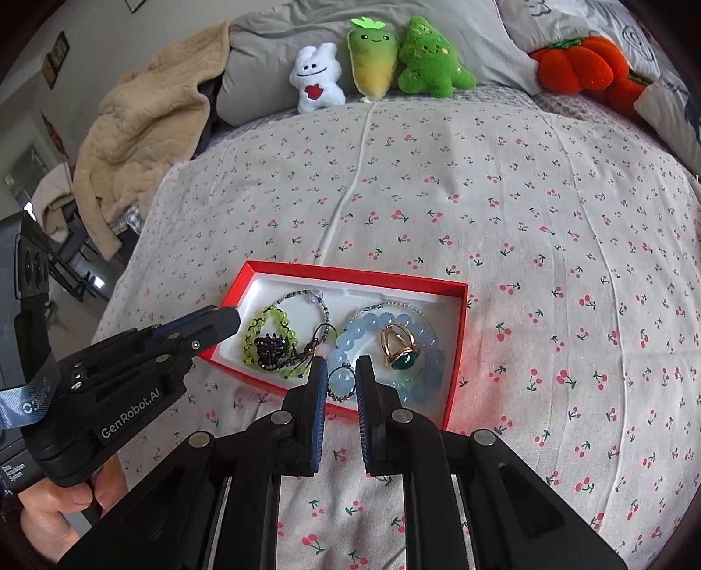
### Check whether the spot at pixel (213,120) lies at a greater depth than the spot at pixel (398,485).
yes

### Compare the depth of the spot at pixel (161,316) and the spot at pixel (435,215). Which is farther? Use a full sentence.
Given the spot at pixel (161,316) and the spot at pixel (435,215), the farther one from the lens is the spot at pixel (161,316).

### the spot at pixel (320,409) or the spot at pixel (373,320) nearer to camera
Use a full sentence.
Of the spot at pixel (320,409) and the spot at pixel (373,320), the camera is closer to the spot at pixel (320,409).

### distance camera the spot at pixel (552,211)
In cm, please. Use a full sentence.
The camera is separated from the spot at pixel (552,211) by 22.3 cm.

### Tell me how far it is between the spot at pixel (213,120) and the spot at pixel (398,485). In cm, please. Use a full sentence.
distance from the spot at pixel (213,120) to the spot at pixel (398,485) is roughly 112.0 cm

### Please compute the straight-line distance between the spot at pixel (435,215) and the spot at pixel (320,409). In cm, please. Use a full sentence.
The distance from the spot at pixel (435,215) to the spot at pixel (320,409) is 22.8 cm.

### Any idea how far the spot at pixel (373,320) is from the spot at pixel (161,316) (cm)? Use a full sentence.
The spot at pixel (161,316) lies at a distance from the spot at pixel (373,320) of about 29.5 cm.

